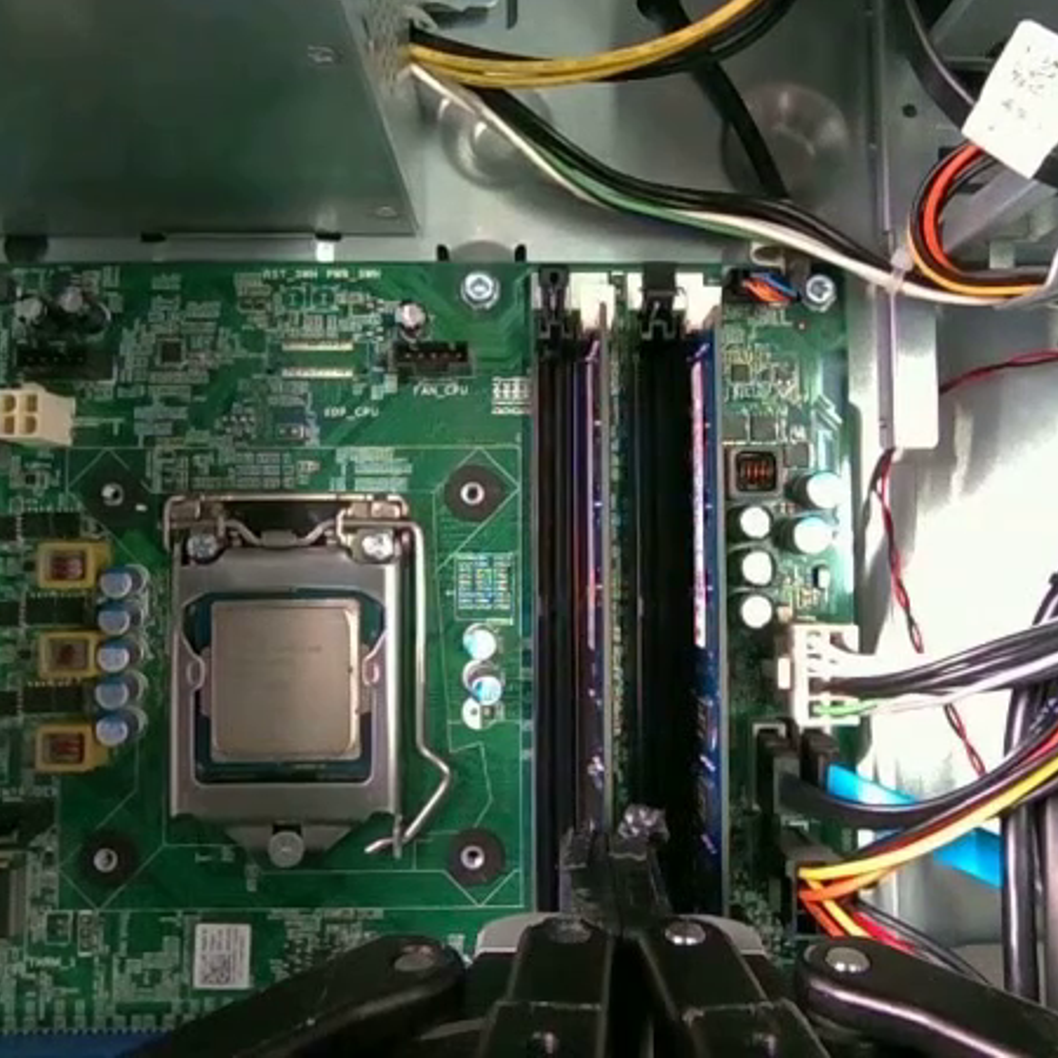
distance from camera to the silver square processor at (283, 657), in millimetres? Around 187 millimetres.
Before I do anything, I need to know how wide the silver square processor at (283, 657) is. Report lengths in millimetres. The silver square processor at (283, 657): about 30 millimetres.
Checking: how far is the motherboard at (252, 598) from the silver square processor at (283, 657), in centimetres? About 1.3 centimetres apart.
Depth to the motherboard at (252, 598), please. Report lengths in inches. 7.4 inches.
